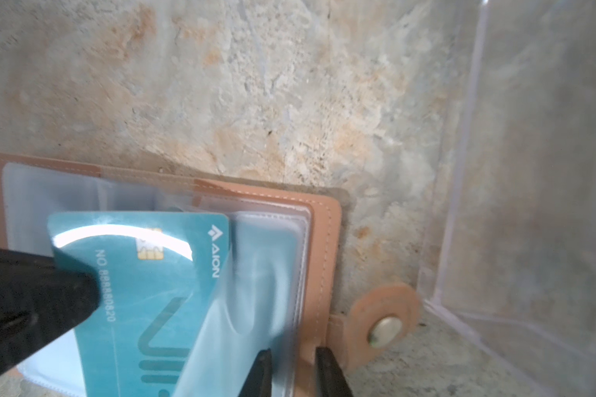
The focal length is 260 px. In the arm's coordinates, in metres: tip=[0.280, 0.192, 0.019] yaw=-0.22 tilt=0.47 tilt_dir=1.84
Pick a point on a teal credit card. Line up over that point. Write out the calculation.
Teal credit card: pixel (155, 256)
Spot straight below the gripper: (300, 350)
Gap right in the image ≈ -0.050 m
Gap up in the image ≈ 0.036 m
Image right, in the arm's axes = (cos(yaw), sin(yaw)) = (cos(-0.22), sin(-0.22)) = (0.976, -0.218)
Image up, in the arm's axes = (-sin(yaw), cos(yaw)) = (0.218, 0.976)
Move = gap right * image right + gap up * image up = -0.050 * (0.976, -0.218) + 0.036 * (0.218, 0.976) = (-0.041, 0.046) m
Target = tip + move = (0.280, 0.192) + (-0.041, 0.046) = (0.239, 0.238) m
Distance to move = sqrt((-0.041)^2 + 0.046^2) = 0.062 m
Already lined up (within 0.02 m)? 0.062 >= 0.02, so no
